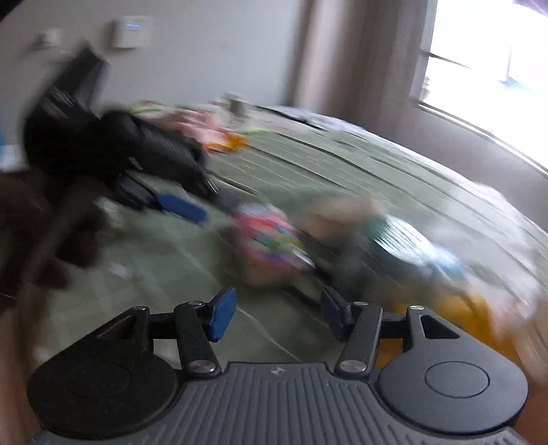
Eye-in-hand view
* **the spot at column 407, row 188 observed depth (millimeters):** 565
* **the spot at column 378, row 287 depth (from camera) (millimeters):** 196
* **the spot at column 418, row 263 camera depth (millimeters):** 184
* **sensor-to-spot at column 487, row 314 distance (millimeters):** 128
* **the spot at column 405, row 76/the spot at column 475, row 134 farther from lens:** spot at column 405, row 76
